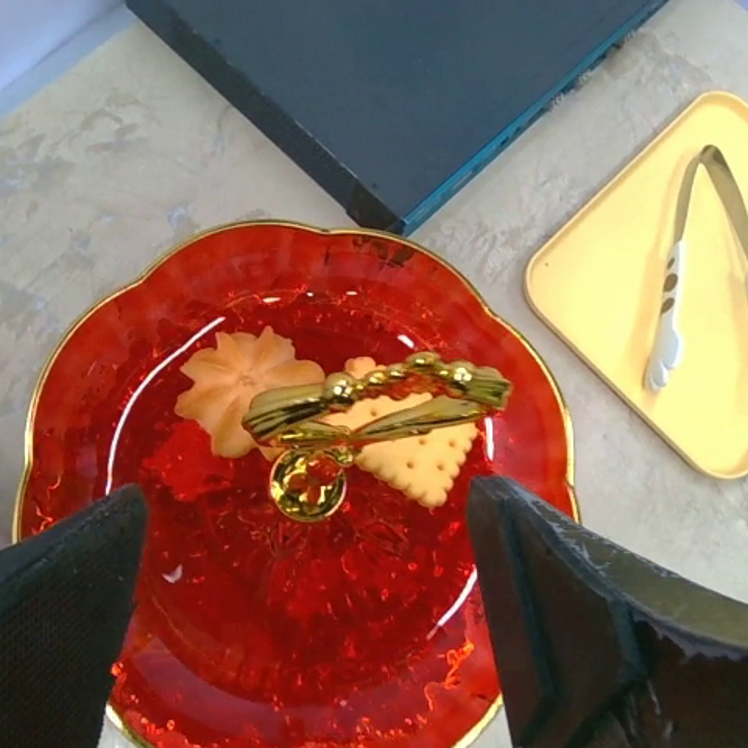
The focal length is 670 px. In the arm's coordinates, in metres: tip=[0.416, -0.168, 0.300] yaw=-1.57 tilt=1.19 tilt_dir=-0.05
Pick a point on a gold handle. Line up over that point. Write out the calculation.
Gold handle: at (317, 463)
Going straight down, the gripper lands at: (298, 528)
Offset right in the image ≈ 0.004 m
Offset up in the image ≈ 0.018 m
Image right, in the arm's axes = (cos(yaw), sin(yaw)) = (cos(-1.57), sin(-1.57)) = (0.001, -1.000)
Image up, in the arm's axes = (-sin(yaw), cos(yaw)) = (1.000, 0.001)
Move = offset right × image right + offset up × image up = 0.004 × (0.001, -1.000) + 0.018 × (1.000, 0.001) = (0.018, -0.004) m
Target = tip + move = (0.416, -0.168) + (0.018, -0.004) = (0.434, -0.172) m
Distance to move = √(0.018² + (-0.004)²) = 0.018 m
Lined up to begin with (within 0.02 m)? 0.018 < 0.02, so yes
